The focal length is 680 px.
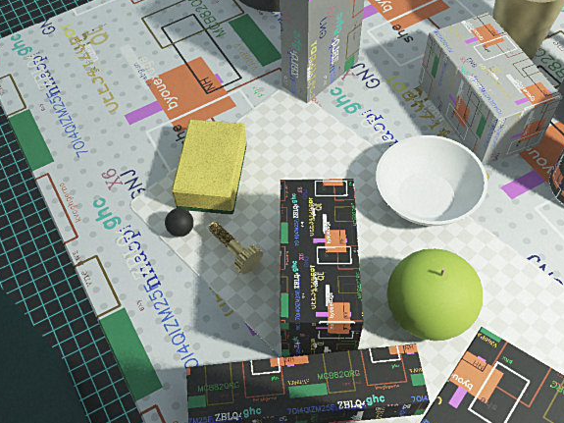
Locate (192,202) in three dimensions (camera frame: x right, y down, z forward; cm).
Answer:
(-8.9, -0.9, 66.8)

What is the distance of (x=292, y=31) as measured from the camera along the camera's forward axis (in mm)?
684

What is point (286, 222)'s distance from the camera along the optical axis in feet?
1.895

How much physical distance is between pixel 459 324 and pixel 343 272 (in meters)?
0.103

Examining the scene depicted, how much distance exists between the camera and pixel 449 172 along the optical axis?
0.690 metres

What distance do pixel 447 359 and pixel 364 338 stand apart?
2.84 inches

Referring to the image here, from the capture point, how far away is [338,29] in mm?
708

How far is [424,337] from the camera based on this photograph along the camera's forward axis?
574 mm

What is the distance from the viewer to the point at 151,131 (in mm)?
742

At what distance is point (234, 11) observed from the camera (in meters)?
0.839

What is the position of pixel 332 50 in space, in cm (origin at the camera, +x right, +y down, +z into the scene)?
(5.2, -16.9, 72.3)

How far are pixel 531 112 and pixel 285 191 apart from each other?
247 mm

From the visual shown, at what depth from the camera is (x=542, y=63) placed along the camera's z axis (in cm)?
77.8

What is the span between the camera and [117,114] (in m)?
0.756

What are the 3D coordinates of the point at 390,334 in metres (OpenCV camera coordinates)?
(0.096, 0.109, 0.609)
